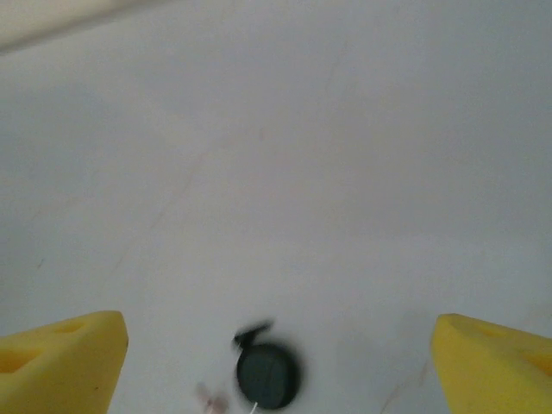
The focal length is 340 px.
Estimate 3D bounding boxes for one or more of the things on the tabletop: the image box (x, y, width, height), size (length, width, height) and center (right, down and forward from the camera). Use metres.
1. black round object: [235, 324, 65, 86], [0.055, 0.044, 0.020], [-0.005, 0.116, 0.246] m

